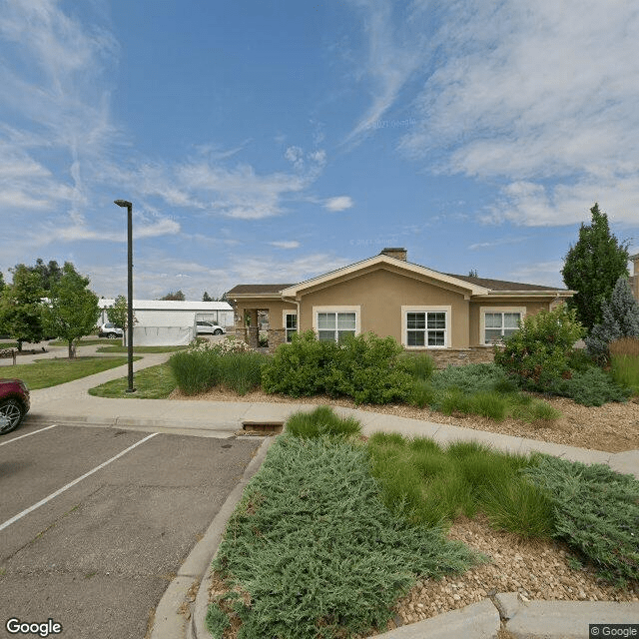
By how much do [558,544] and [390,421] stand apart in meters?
4.42

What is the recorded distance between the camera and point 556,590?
2854 millimetres

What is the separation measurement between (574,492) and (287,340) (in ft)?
54.8

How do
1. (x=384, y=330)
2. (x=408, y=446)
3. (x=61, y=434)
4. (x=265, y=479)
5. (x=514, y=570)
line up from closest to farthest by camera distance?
(x=514, y=570)
(x=265, y=479)
(x=408, y=446)
(x=61, y=434)
(x=384, y=330)

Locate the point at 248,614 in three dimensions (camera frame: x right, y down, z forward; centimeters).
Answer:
(-53, 217, 255)

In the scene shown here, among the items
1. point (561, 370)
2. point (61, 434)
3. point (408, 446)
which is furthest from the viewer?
point (561, 370)

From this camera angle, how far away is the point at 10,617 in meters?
2.78

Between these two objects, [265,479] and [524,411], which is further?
[524,411]

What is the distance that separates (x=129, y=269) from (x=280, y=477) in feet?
29.8

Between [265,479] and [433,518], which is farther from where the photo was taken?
[265,479]

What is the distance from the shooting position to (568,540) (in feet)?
10.7

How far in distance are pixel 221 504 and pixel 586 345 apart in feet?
50.1

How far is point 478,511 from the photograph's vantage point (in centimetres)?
389

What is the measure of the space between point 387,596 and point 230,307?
170 ft

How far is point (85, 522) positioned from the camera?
13.5 ft

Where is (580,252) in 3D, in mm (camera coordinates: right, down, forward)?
(13678, -3531, 18188)

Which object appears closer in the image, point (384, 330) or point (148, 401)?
point (148, 401)

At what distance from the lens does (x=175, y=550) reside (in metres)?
3.60

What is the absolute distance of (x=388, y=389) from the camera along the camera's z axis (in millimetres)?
8977

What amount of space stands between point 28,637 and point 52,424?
7.03 m

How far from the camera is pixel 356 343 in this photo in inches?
376

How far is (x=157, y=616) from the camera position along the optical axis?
2.80 meters

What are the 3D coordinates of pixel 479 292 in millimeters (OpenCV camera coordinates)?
(6390, -1095, 13844)
